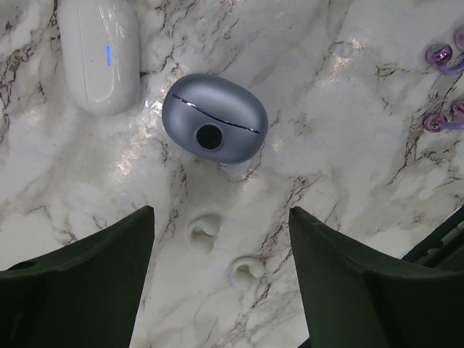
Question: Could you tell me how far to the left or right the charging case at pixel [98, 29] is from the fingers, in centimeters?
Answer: My estimate is 6.3 cm to the left.

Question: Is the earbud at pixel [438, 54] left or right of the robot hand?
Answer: Right, I think.

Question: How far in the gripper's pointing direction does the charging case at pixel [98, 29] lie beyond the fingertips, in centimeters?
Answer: Close to 7.0 cm.

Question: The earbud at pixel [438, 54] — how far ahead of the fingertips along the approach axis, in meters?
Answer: That'd be 0.083 m.

